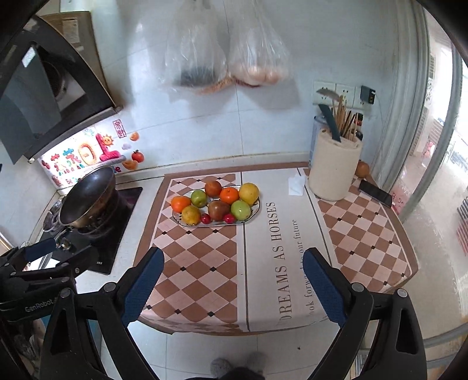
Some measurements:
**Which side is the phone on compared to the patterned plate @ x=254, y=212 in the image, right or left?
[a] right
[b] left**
a

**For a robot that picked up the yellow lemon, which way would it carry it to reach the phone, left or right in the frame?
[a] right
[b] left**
a

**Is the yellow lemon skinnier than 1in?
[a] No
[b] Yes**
a

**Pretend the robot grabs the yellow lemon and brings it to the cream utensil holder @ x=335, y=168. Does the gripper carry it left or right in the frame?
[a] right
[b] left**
a

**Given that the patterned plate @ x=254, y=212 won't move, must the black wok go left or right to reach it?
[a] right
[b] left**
a

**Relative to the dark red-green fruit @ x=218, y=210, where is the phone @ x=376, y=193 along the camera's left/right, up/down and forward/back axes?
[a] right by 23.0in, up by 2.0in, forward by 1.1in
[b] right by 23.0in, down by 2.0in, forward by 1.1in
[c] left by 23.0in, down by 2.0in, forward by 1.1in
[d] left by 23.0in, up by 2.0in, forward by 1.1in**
a

